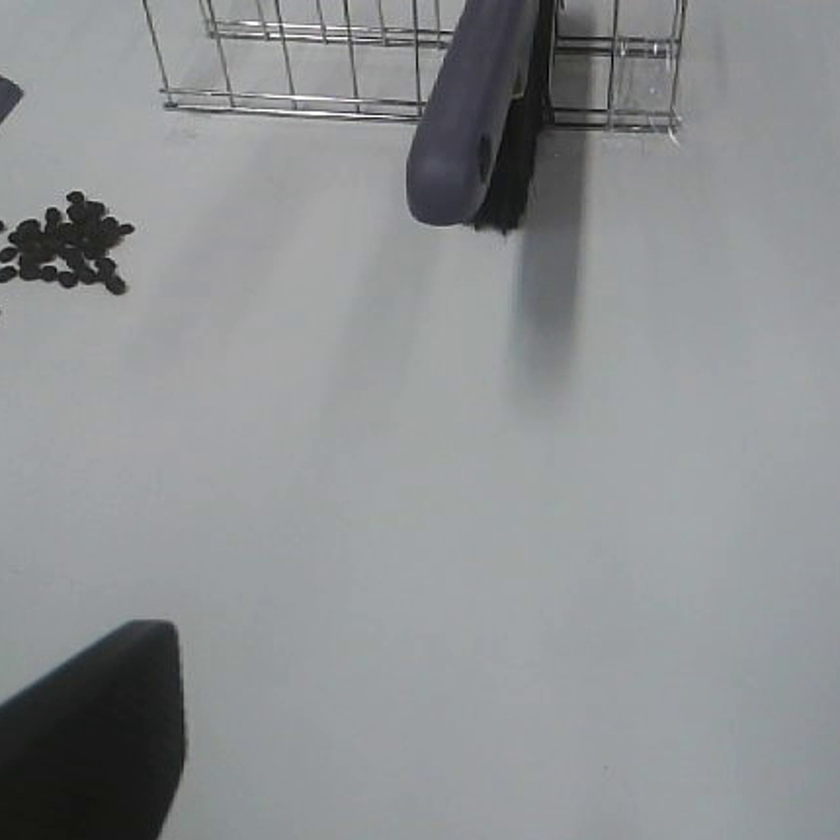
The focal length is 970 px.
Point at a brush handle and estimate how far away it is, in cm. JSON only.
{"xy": [456, 141], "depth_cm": 34.0}
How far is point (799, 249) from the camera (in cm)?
50.5
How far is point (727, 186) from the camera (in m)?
0.537
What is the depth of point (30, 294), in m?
0.473
